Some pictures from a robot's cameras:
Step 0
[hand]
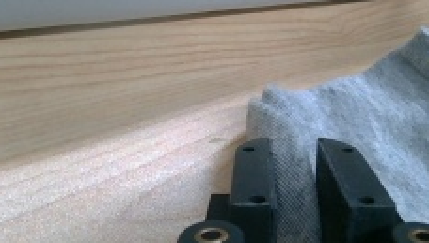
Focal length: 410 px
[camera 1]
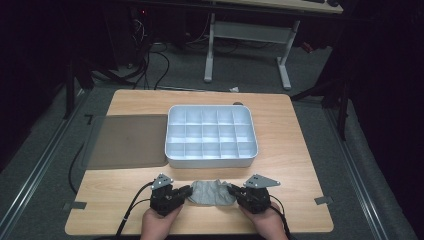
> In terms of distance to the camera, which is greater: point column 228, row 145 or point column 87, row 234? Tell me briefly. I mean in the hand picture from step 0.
point column 228, row 145
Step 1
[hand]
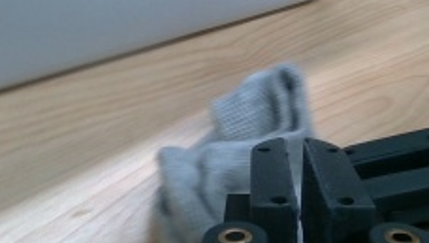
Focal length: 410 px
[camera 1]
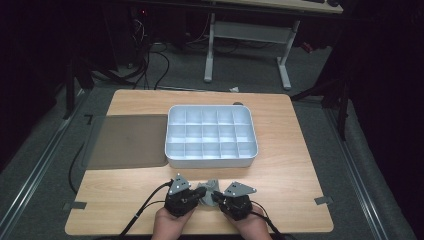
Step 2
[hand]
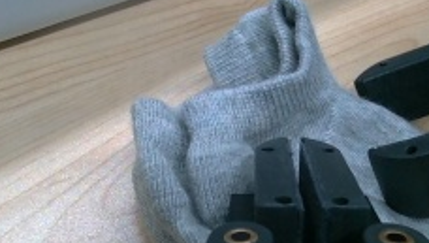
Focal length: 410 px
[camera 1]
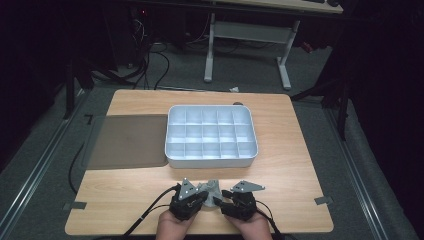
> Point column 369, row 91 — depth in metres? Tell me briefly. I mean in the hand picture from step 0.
About 0.161 metres.
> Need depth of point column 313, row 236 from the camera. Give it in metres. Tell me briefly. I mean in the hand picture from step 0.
That's 0.093 metres.
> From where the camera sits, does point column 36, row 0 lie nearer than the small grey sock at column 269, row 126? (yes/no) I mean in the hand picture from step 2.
no
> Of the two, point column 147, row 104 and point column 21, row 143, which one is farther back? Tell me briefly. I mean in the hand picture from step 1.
Point column 147, row 104 sits farther back.
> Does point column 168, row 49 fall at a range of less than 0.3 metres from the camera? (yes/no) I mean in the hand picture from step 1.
yes
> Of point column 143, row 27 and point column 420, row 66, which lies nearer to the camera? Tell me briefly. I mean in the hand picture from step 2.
Point column 420, row 66 is closer.
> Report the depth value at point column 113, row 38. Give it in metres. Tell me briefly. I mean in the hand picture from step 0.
Looks like 0.151 metres.
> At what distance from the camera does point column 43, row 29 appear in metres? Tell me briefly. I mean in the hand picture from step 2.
Roughly 0.154 metres from the viewpoint.
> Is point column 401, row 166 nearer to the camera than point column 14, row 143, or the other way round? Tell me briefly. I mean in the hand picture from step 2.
Point column 401, row 166, by the look of it.
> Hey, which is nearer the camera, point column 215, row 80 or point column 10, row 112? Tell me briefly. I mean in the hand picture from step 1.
Point column 10, row 112 is the nearer one.
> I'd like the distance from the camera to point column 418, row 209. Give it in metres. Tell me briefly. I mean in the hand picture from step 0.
Roughly 0.124 metres from the viewpoint.
